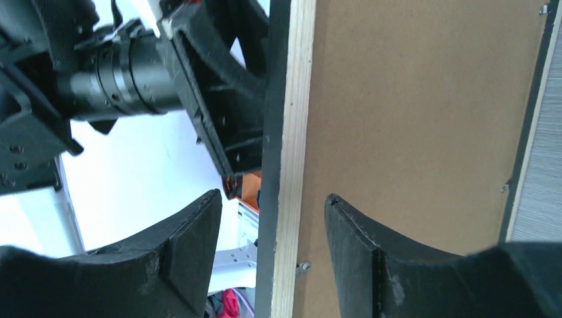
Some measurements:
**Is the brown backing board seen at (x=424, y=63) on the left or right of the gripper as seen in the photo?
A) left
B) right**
B)

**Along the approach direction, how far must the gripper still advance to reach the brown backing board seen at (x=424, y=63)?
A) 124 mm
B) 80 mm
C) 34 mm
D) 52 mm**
A)

